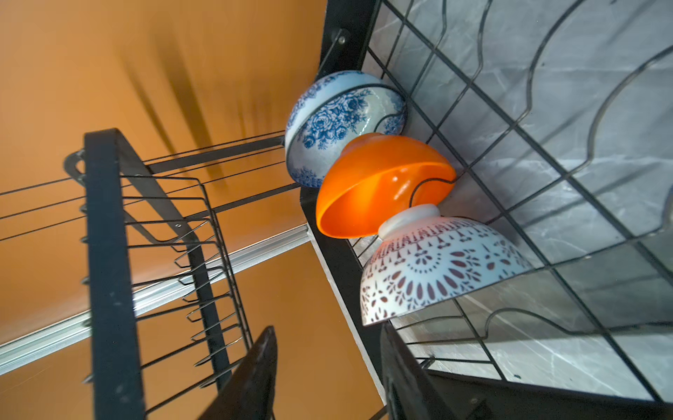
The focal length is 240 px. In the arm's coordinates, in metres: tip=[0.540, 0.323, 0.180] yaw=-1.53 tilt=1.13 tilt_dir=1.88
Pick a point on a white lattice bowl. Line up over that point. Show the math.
White lattice bowl: pixel (440, 257)
Where the gripper would land: (468, 257)
Error right in the image: about -0.008 m
Error up in the image: about -0.004 m
Image right, in the arm's axes = (cos(yaw), sin(yaw)) = (cos(-1.53), sin(-1.53)) = (0.041, -0.999)
Image up, in the arm's axes = (-sin(yaw), cos(yaw)) = (0.999, 0.041)
Move = error right * image right + error up * image up = -0.008 * (0.041, -0.999) + (-0.004) * (0.999, 0.041) = (-0.004, 0.008) m
Target = tip + move = (0.540, 0.323) + (-0.004, 0.008) = (0.536, 0.331) m
Length of the move = sqrt((-0.004)^2 + 0.008^2) = 0.009 m
Already lined up (within 0.02 m)? 0.009 < 0.02, so yes
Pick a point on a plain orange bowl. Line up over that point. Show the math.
Plain orange bowl: pixel (382, 165)
Where the gripper would land: (468, 257)
Error right in the image: about -0.063 m
Error up in the image: about 0.021 m
Image right, in the arm's axes = (cos(yaw), sin(yaw)) = (cos(-1.53), sin(-1.53)) = (0.041, -0.999)
Image up, in the arm's axes = (-sin(yaw), cos(yaw)) = (0.999, 0.041)
Move = error right * image right + error up * image up = -0.063 * (0.041, -0.999) + 0.021 * (0.999, 0.041) = (0.018, 0.064) m
Target = tip + move = (0.540, 0.323) + (0.018, 0.064) = (0.558, 0.387) m
Length of the move = sqrt(0.018^2 + 0.064^2) = 0.066 m
Already lined up (within 0.02 m)? 0.066 >= 0.02, so no
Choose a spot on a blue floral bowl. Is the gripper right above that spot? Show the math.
Blue floral bowl: pixel (349, 105)
Where the gripper would land: (468, 257)
Error right in the image: about -0.131 m
Error up in the image: about 0.031 m
Image right, in the arm's axes = (cos(yaw), sin(yaw)) = (cos(-1.53), sin(-1.53)) = (0.041, -0.999)
Image up, in the arm's axes = (-sin(yaw), cos(yaw)) = (0.999, 0.041)
Move = error right * image right + error up * image up = -0.131 * (0.041, -0.999) + 0.031 * (0.999, 0.041) = (0.026, 0.132) m
Target = tip + move = (0.540, 0.323) + (0.026, 0.132) = (0.566, 0.455) m
Length of the move = sqrt(0.026^2 + 0.132^2) = 0.135 m
Lined up (within 0.02 m)? 0.135 >= 0.02, so no
